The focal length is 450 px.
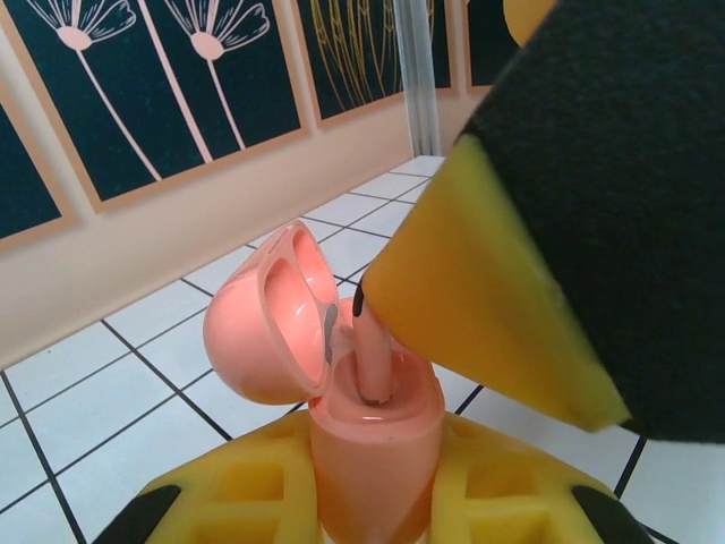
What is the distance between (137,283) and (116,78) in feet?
0.79

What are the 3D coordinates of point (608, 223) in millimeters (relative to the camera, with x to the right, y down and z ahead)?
(22, -4, 38)

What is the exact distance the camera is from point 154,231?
0.57 metres

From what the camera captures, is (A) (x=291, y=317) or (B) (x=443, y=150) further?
(B) (x=443, y=150)

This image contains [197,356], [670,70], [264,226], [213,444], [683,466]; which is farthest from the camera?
[264,226]

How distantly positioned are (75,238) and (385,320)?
0.55 meters

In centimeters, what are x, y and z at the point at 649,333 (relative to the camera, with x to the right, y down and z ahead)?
(2.6, 0.5, 4.1)

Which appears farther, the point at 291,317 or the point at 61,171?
the point at 61,171

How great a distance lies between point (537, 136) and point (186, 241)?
0.62 metres

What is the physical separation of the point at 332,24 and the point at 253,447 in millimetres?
743

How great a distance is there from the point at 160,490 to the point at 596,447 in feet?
0.89

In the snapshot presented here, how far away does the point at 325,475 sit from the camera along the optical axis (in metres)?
0.07

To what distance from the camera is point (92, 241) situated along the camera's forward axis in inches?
20.49

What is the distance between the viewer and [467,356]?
0.195 feet

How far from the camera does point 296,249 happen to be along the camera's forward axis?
0.301 feet

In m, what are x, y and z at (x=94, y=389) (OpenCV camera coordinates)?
(-0.237, 0.102, 0.396)

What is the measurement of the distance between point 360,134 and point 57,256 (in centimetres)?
49.8

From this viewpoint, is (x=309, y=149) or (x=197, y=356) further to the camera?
(x=309, y=149)

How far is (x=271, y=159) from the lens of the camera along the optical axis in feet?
2.19

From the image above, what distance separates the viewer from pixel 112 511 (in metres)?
0.28

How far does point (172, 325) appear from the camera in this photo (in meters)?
0.47

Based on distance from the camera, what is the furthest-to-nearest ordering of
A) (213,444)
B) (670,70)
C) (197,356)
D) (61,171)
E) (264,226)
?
(264,226) > (61,171) > (197,356) > (213,444) > (670,70)

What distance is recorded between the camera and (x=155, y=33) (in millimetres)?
518
